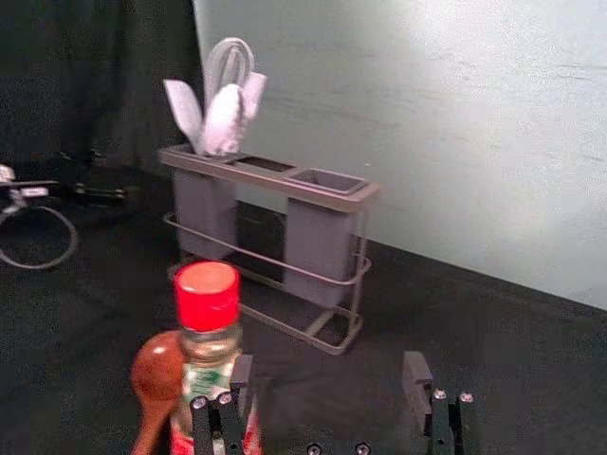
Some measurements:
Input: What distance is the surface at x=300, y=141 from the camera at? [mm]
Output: 946 mm
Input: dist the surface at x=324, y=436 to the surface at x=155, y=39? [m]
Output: 0.940 m
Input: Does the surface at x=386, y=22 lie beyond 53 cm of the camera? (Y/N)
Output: Y
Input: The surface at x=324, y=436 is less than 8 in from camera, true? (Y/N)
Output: N
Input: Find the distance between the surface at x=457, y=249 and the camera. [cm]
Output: 83.9 cm
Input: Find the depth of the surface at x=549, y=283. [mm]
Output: 768 mm
